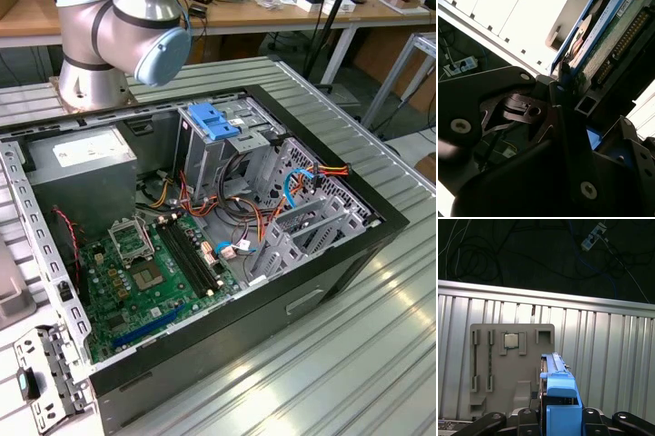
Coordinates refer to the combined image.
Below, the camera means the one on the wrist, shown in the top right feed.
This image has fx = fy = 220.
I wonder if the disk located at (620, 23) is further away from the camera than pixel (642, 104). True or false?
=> false
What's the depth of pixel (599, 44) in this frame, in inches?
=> 5.2 inches
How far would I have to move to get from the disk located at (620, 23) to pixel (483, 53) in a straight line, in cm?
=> 134.0 centimetres
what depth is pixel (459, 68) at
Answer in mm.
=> 1399 millimetres
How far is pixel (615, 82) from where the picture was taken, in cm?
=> 11.4 centimetres
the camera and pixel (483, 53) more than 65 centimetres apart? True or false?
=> true
